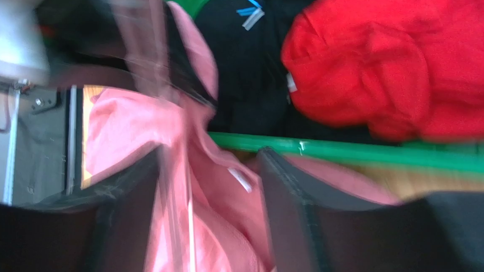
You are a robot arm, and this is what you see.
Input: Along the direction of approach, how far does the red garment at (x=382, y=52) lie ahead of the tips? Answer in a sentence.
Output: For the fingertips to be even with the red garment at (x=382, y=52), the arm must advance 0.101 metres.
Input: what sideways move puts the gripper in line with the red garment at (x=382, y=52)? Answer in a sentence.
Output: Measured left/right from the fingertips, the red garment at (x=382, y=52) sits 0.140 metres right.
